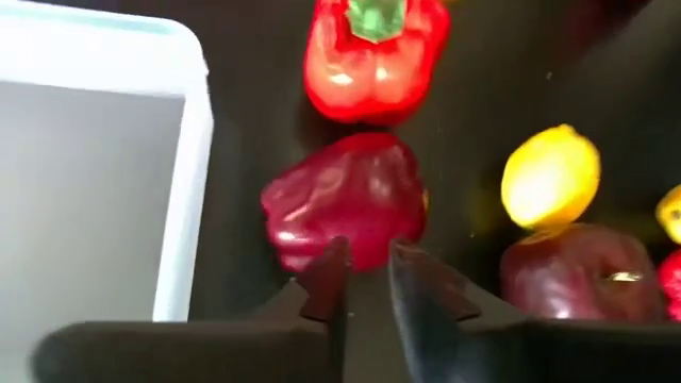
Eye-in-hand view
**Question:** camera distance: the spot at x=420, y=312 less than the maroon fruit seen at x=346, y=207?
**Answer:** yes

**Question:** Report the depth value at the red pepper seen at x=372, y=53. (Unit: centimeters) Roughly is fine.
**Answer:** The camera is 17 centimeters from the red pepper seen at x=372, y=53.

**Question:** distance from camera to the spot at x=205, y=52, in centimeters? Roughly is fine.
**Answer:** Roughly 23 centimeters.

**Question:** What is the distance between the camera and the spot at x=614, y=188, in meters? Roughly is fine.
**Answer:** 0.24 meters.

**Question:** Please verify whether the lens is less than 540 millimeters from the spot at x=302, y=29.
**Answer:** yes

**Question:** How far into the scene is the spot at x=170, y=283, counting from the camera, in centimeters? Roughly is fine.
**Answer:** Roughly 15 centimeters from the viewpoint.

